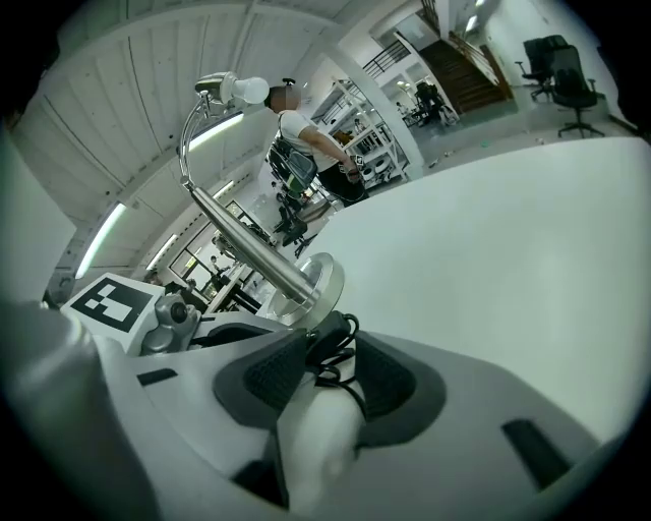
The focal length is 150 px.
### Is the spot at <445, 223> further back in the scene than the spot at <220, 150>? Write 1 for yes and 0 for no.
0

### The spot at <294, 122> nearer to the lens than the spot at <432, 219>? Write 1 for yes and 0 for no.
0

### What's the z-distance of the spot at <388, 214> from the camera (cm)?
26.9 centimetres.

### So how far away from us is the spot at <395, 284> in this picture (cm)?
16.1 centimetres.

